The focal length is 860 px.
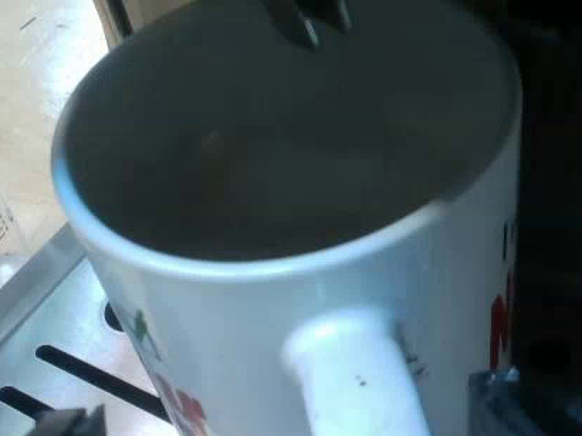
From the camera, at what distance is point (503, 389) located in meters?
0.112

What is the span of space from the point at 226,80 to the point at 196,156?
0.055ft

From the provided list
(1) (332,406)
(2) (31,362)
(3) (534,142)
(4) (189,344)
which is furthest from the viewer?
(2) (31,362)

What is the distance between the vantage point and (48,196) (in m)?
0.383

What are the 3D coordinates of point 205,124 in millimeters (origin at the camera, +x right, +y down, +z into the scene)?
(-18, -19, 181)

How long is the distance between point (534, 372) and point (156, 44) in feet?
0.403

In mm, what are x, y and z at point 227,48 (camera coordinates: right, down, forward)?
(-13, -34, 177)

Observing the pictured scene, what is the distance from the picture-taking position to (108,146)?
0.165 metres

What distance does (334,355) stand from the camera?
130 millimetres

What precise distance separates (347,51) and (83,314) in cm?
12.5

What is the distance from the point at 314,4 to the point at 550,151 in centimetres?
8.2

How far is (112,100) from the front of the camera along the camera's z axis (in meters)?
0.169

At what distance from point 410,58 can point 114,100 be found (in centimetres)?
5.8

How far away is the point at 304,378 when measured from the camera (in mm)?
132

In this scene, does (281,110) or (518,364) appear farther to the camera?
(518,364)

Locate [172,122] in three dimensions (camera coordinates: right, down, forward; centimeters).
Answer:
(-2.4, -1.9, 17.8)

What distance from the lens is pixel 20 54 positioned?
0.470m

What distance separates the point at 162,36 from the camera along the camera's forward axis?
0.572 feet

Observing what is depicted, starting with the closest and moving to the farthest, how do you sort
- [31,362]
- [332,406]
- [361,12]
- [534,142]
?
[332,406] → [361,12] → [534,142] → [31,362]

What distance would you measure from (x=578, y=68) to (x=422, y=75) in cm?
3.9

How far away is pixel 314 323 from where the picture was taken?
13.5 centimetres

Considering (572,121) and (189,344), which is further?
(572,121)

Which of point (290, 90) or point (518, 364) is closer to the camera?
point (290, 90)
